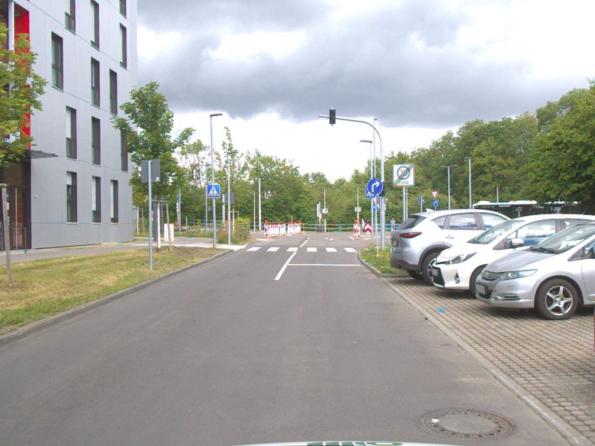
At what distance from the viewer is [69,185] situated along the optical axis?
92.3 feet

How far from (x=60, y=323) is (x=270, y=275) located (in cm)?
837

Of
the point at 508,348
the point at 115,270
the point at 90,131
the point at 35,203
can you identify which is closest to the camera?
the point at 508,348

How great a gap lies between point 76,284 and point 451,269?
7.89 meters

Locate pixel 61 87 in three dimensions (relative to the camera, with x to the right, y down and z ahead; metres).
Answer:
(-10.58, -5.81, 27.42)

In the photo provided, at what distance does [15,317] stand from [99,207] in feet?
76.3

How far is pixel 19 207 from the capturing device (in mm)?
24372

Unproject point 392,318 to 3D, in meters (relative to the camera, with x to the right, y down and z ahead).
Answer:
(1.48, 1.42, 9.32)

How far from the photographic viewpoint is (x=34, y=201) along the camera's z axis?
24.6m

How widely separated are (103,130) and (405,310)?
2493 centimetres

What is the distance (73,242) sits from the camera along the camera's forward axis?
1101 inches

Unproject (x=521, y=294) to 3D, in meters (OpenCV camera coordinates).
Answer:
(3.29, 0.99, 8.69)

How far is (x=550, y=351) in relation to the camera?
21.9 feet

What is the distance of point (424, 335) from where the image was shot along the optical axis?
26.2 ft

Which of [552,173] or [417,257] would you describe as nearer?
[417,257]

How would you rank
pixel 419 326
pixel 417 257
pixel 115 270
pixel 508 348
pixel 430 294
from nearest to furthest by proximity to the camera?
pixel 508 348 < pixel 419 326 < pixel 430 294 < pixel 417 257 < pixel 115 270

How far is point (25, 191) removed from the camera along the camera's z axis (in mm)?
24331

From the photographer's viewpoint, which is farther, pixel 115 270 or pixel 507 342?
pixel 115 270

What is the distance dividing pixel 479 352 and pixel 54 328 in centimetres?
576

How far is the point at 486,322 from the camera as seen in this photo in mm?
8584

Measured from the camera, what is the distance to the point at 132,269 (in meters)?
16.8

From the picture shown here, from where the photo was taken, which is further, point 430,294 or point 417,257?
point 417,257

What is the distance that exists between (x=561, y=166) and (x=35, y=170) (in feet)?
68.3
